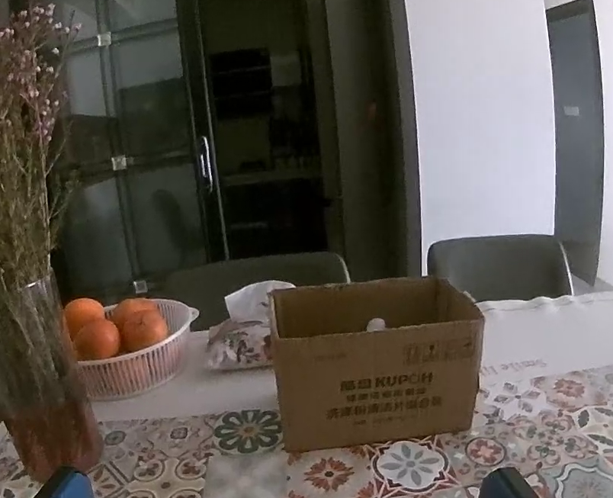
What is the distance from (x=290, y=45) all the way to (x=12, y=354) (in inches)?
64.98

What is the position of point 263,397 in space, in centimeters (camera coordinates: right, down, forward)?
(-6.0, 20.7, 63.2)

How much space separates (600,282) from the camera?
2884mm

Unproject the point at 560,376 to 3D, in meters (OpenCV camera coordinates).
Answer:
(0.386, 0.174, 0.613)

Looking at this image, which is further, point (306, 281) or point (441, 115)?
point (441, 115)

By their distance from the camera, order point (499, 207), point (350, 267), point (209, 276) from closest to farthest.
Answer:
point (209, 276)
point (499, 207)
point (350, 267)

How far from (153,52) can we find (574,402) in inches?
67.27

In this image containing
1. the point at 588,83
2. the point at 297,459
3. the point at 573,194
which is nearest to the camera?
the point at 297,459

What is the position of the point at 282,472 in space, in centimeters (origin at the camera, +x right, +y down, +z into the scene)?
(-2.6, 24.5, 47.5)

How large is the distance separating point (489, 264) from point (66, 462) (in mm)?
892

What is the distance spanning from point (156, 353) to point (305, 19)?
5.100 feet

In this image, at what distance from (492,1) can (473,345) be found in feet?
5.216

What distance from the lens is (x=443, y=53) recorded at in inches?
61.78

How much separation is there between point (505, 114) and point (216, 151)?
110.9 centimetres

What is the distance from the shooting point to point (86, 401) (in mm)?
513

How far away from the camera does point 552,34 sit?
10.286ft

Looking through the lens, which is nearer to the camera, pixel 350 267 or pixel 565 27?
pixel 350 267

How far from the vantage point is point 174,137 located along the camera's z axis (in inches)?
66.58

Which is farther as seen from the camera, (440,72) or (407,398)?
(440,72)

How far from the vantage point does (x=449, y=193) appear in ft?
5.556

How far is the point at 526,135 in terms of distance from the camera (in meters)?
1.662

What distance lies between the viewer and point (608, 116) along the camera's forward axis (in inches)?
102.92

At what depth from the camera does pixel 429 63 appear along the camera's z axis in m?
1.577
